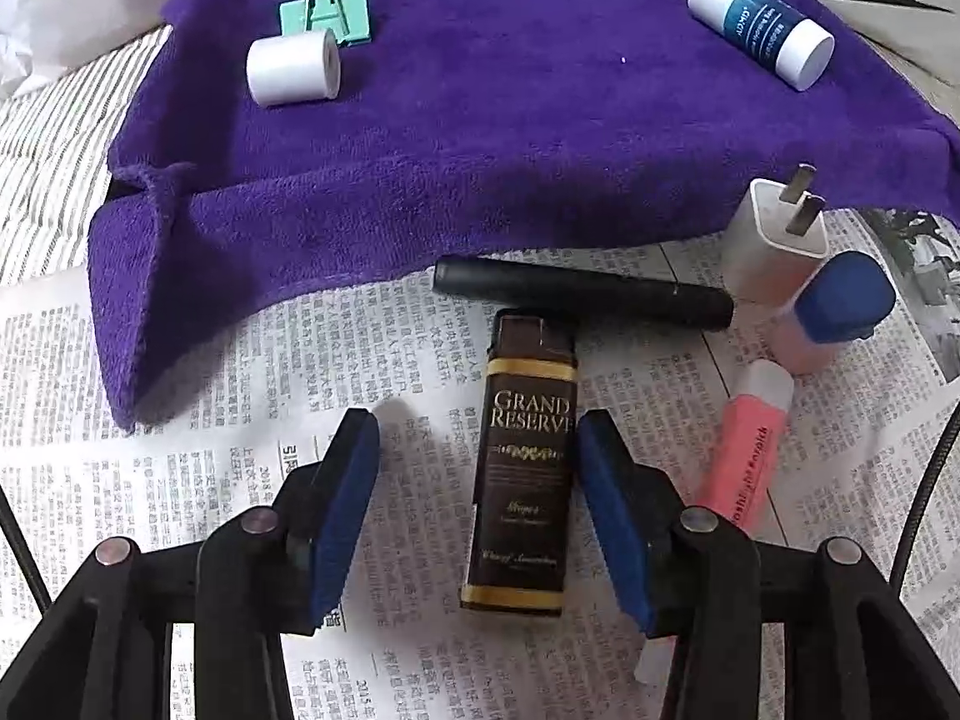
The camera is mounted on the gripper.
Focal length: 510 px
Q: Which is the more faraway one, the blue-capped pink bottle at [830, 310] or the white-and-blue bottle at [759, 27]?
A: white-and-blue bottle
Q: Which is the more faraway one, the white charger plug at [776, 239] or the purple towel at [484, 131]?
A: purple towel
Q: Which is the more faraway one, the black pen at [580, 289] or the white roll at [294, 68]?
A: white roll
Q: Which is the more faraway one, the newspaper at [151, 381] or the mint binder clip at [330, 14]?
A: mint binder clip
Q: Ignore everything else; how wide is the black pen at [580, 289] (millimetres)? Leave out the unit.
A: 13
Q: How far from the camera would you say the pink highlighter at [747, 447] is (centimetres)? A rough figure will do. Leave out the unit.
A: 11
